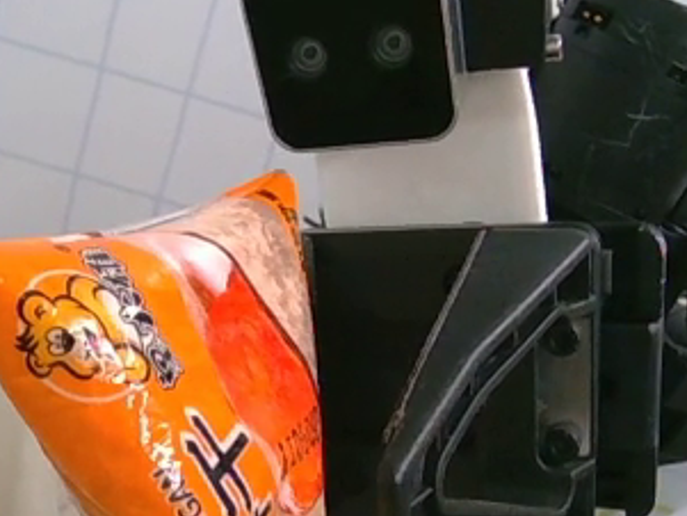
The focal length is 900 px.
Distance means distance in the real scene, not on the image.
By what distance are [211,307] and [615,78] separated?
19.0cm

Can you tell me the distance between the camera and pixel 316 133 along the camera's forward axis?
205 mm

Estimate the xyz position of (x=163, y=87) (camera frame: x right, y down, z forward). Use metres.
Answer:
(-0.131, -0.121, 0.653)

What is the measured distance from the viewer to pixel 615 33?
0.26m

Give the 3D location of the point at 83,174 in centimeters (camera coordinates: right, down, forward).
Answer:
(-19.6, -6.3, 66.8)

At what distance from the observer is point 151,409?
0.08 metres

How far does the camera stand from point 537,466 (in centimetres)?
17.6

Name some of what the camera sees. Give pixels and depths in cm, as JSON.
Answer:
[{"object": "packet", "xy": [181, 428], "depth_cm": 8.2}]

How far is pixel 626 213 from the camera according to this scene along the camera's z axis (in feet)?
0.86

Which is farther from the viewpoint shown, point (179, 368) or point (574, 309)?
point (574, 309)

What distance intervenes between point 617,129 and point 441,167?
0.07 metres

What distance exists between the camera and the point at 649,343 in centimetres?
19.7

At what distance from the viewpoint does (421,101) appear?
0.645ft

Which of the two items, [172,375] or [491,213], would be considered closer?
[172,375]

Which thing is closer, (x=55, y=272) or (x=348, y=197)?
(x=55, y=272)

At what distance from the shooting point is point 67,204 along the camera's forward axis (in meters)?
0.67
